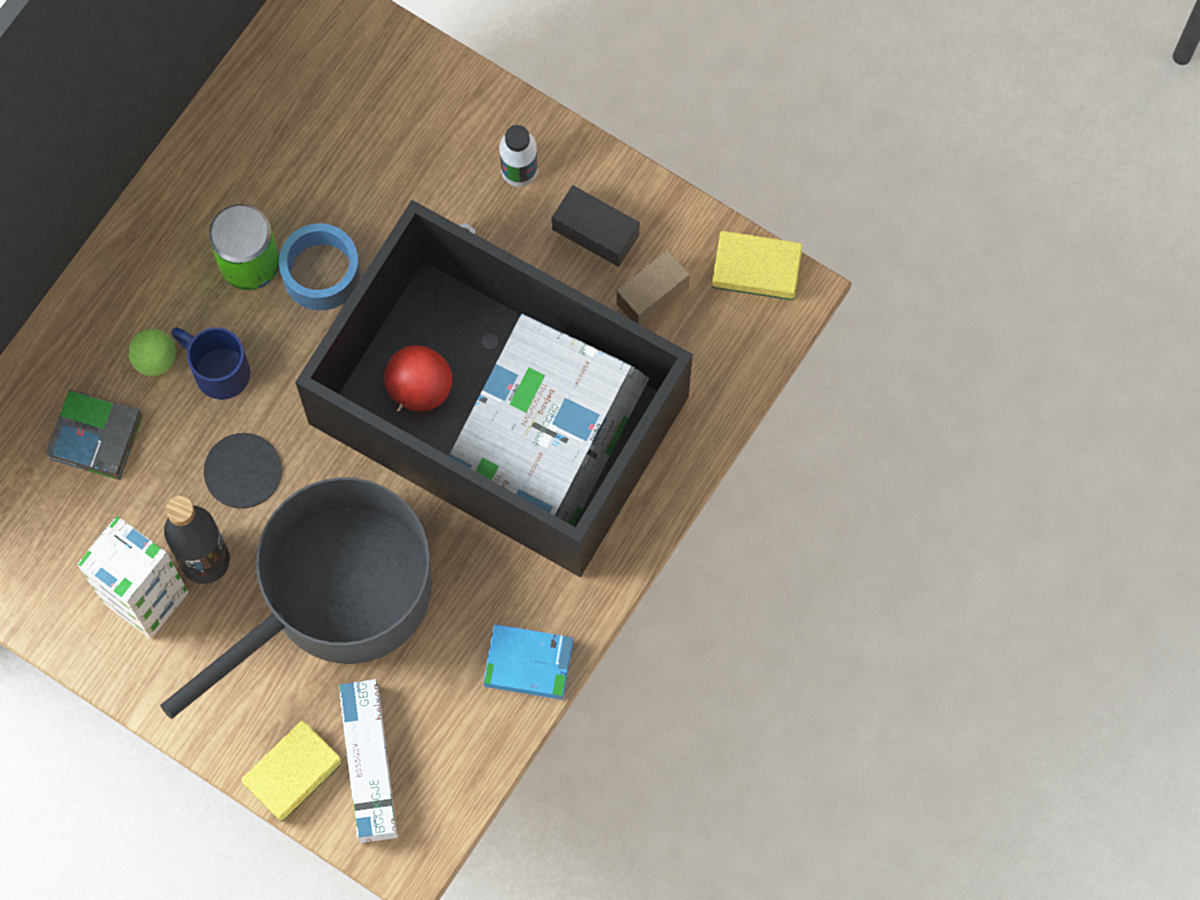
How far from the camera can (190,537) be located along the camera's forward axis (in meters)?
3.483

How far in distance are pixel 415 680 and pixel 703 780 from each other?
71.6 centimetres

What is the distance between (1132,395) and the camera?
4.357 meters

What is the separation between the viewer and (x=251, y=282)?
3.715 meters

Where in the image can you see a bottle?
(195,541)

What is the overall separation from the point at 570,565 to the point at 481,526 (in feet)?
0.412

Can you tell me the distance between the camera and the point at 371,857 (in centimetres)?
355.3

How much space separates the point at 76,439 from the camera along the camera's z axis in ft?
12.015

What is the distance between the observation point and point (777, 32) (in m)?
4.512

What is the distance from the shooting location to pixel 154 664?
3.616 meters

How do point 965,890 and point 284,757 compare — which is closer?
point 284,757

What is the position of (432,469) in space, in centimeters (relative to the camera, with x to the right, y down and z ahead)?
(-19.4, 2.3, 355.6)

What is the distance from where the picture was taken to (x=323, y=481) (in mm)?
3559

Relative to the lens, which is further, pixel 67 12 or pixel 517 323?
pixel 517 323

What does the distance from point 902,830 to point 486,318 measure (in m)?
0.984

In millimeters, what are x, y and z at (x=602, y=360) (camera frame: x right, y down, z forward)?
(3, -104, 3562)

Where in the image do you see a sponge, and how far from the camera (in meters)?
[292, 771], 3.547 meters

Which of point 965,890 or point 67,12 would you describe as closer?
point 67,12

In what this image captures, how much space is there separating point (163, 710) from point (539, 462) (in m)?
0.517
